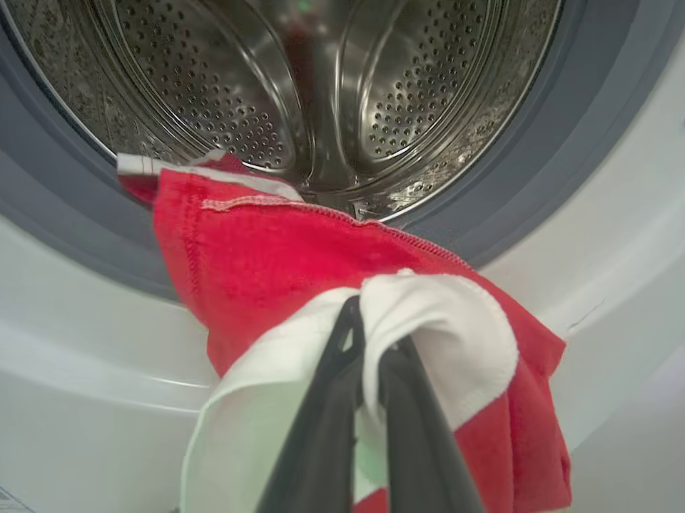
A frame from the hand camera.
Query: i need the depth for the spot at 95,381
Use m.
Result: approx. 0.220m
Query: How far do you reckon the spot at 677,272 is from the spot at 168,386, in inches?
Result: approx. 12.6in
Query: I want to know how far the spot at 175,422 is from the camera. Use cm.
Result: approx. 24.4cm
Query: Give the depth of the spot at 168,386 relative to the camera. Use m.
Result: approx. 0.232m
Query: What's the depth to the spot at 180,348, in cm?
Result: approx. 22.2cm
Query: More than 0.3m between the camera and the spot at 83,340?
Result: no
